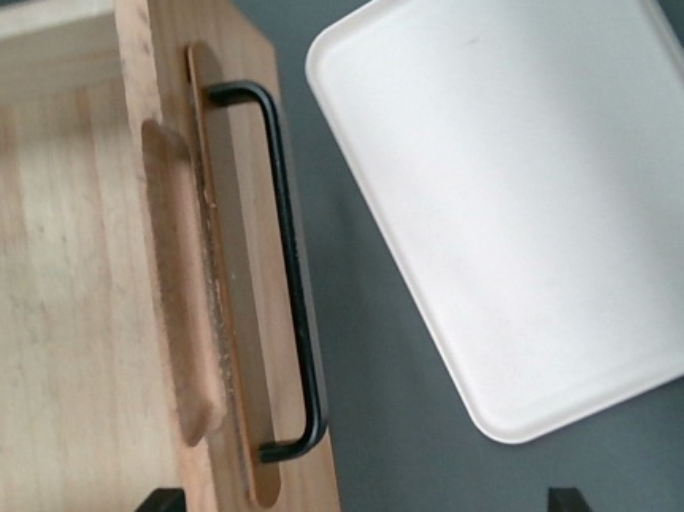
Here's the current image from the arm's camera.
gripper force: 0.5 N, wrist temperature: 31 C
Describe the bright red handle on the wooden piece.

The handle is actually black, not red.

Depth estimate for point [592, 138], please. I need it in cm. Tell me briefly.

Somewhere near 46.9 centimetres.

From the camera, how far is the tray at [551, 178]? I need it in cm. Tell me briefly.

47.6 centimetres.

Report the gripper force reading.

0.5 N

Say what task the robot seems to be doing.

Opening or closing a drawer

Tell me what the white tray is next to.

The white tray is next to a wooden drawer.

